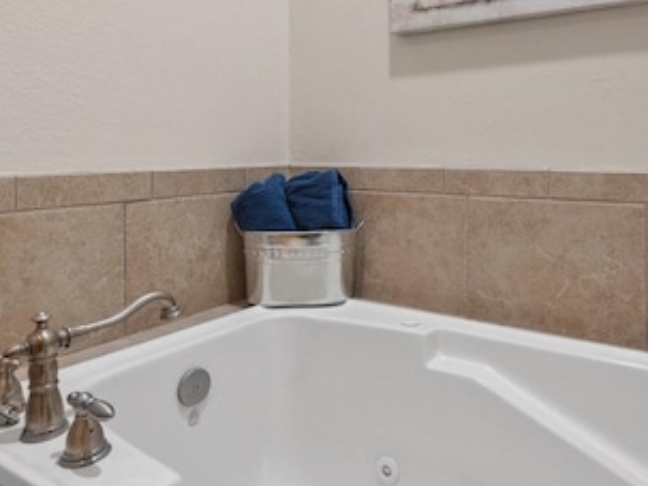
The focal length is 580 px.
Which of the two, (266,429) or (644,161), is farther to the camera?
(266,429)

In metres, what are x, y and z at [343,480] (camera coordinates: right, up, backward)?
(0.05, -0.49, -1.31)

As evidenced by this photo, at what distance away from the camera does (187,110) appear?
1.41 meters

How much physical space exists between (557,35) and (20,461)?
113 centimetres

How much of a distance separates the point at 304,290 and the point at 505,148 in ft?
1.85

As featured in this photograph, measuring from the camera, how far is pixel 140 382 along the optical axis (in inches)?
45.5

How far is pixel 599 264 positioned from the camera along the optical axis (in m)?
1.10

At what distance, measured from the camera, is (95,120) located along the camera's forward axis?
1.26 metres

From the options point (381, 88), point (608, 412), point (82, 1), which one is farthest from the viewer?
point (381, 88)

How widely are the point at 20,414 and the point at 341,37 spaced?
1049 mm

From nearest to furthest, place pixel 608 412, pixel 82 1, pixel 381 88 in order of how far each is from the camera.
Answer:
pixel 608 412, pixel 82 1, pixel 381 88

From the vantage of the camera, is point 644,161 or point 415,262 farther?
point 415,262

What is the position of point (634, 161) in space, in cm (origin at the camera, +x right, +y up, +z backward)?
(61, 16, -105)

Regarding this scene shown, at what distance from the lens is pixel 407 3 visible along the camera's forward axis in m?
1.32

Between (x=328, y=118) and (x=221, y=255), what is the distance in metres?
0.44

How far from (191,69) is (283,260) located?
1.63 ft

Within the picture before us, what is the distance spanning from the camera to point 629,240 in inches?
41.7

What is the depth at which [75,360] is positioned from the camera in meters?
1.19

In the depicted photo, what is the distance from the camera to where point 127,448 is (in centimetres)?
85

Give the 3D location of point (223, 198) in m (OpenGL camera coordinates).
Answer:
(-0.23, 0.12, -1.50)

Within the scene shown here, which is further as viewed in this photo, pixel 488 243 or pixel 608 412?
pixel 488 243

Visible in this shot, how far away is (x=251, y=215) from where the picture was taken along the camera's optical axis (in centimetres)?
143

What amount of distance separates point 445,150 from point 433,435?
609mm
